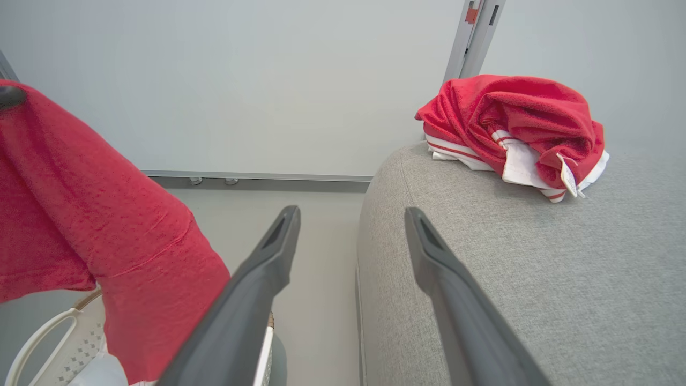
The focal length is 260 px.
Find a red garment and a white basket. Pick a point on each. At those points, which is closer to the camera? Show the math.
Red garment: pixel (532, 108), depth ≈ 23.9 cm
White basket: pixel (77, 349), depth ≈ 35.4 cm
Comparison: 23.9 < 35.4
Closer to the camera: red garment
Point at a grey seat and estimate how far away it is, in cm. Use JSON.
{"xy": [575, 261], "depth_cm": 21.3}
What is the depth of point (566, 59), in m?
0.56
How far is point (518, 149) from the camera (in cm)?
26.6
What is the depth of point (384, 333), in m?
0.26
